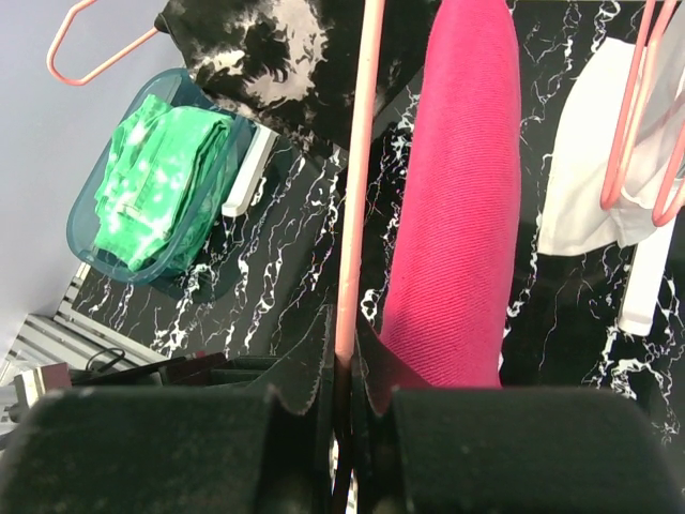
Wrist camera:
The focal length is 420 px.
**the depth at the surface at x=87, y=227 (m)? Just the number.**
0.706

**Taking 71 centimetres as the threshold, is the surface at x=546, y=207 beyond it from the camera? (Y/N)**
N

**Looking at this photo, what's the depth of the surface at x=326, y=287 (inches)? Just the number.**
23.8

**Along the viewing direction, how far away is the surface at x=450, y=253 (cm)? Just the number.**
17.5

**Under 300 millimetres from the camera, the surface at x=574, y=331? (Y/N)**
N

